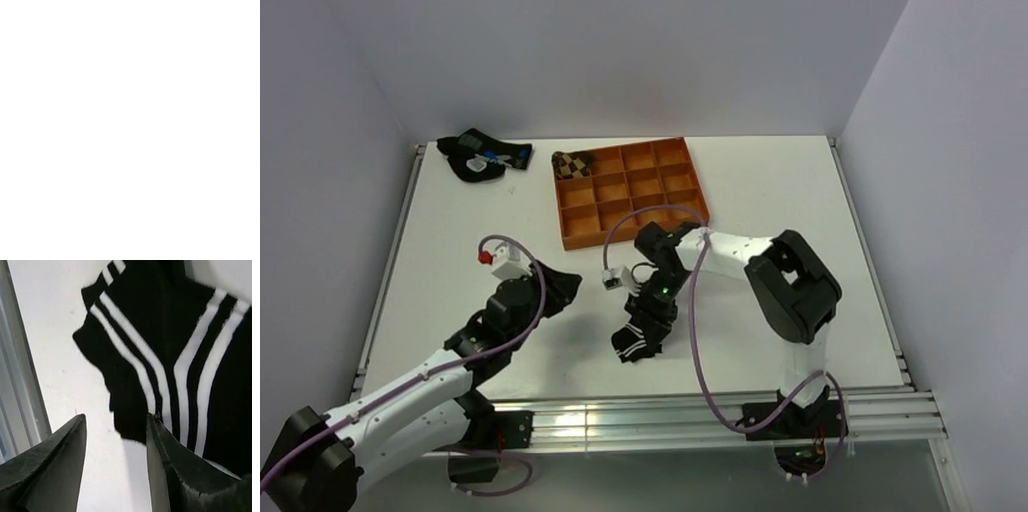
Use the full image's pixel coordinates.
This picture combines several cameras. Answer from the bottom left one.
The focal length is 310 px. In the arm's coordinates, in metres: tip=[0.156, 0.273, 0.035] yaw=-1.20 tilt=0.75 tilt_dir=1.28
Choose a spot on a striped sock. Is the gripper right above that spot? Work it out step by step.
Striped sock: pixel (221, 394)
Spot straight below the gripper: (138, 406)
Offset right in the picture ≈ 0.042 m
Offset up in the picture ≈ 0.019 m
Picture right, in the arm's axes = (cos(yaw), sin(yaw)) = (cos(-1.20), sin(-1.20)) = (0.362, -0.932)
Picture up, in the arm's axes = (-sin(yaw), cos(yaw)) = (0.932, 0.362)
Move = offset right × picture right + offset up × picture up = 0.042 × (0.362, -0.932) + 0.019 × (0.932, 0.362) = (0.033, -0.032) m
Target = tip + move = (0.156, 0.273) + (0.033, -0.032) = (0.189, 0.241) m
Distance to move = √(0.033² + (-0.032)²) = 0.046 m
Lined up (within 0.02 m)? 0.046 ≥ 0.02, so no
